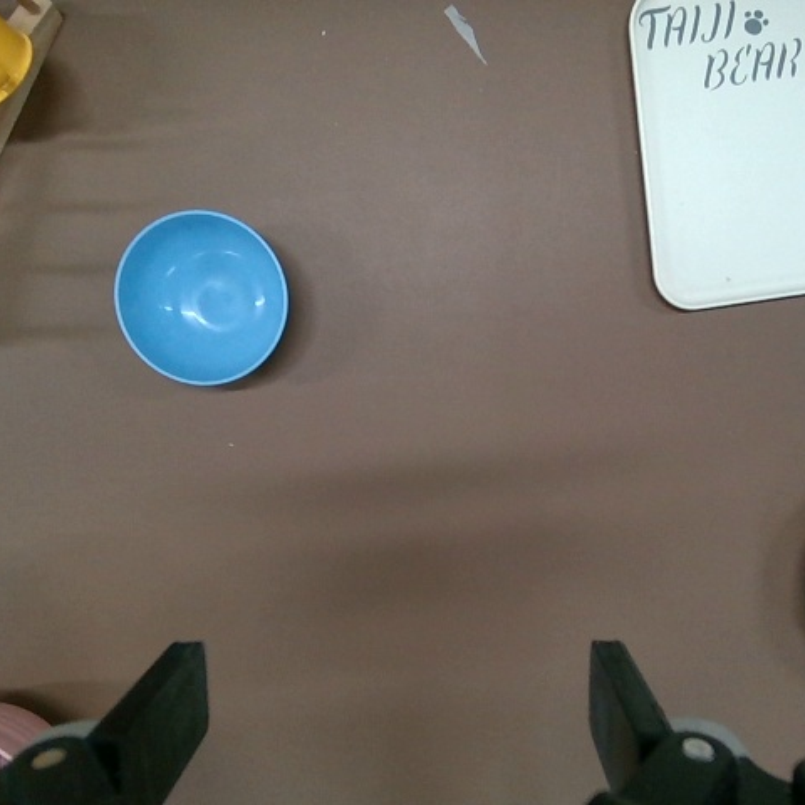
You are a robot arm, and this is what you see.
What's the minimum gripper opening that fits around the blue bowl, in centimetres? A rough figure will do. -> 14
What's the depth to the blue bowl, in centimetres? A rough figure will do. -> 55
